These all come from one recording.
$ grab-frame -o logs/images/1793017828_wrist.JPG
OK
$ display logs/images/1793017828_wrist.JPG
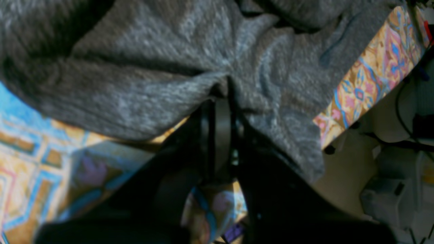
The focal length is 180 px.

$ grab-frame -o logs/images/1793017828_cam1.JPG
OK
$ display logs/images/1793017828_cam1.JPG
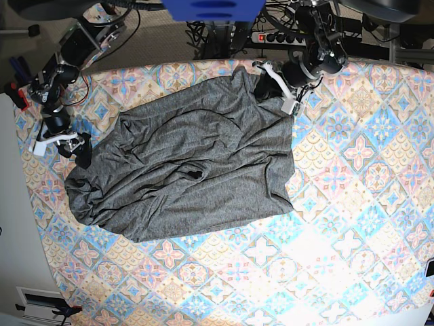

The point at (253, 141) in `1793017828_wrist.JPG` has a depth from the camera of 8 centimeters.
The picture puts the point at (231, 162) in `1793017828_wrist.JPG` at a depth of 9 centimeters.
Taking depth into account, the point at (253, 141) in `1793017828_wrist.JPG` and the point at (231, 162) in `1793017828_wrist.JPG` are 2 centimeters apart.
